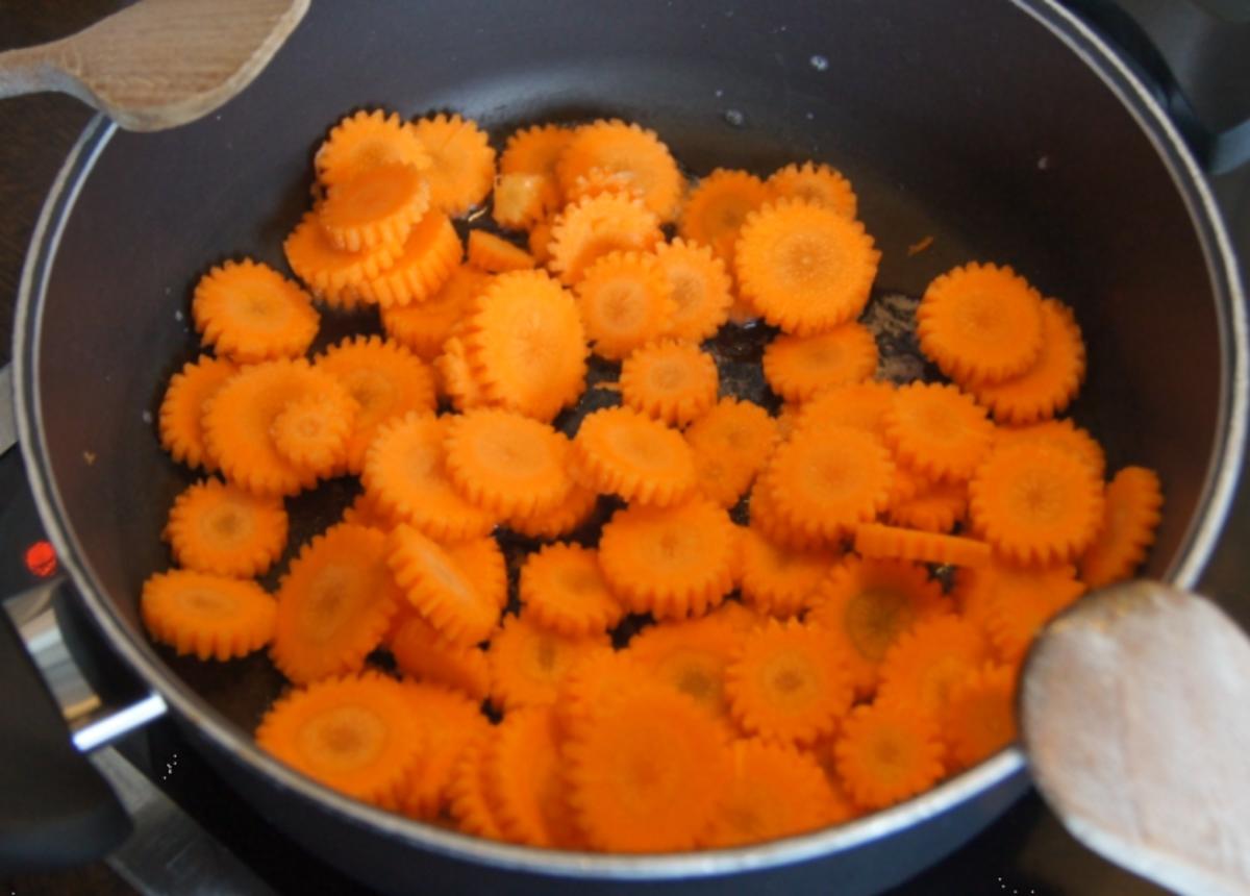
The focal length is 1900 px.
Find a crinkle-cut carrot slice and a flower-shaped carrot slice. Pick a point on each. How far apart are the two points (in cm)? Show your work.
Crinkle-cut carrot slice: at (646, 771), depth ≈ 35.1 cm
Flower-shaped carrot slice: at (346, 735), depth ≈ 36.4 cm
Gap across the image ≈ 5.8 cm
Depth gap = 36.4 − 35.1 = 1.3 cm
Distance = √(gap across the image² + depth gap²) = √(5.8² + 1.3²) = 5.9 cm
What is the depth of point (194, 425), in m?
0.42
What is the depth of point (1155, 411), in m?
0.41
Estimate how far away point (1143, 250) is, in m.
0.41
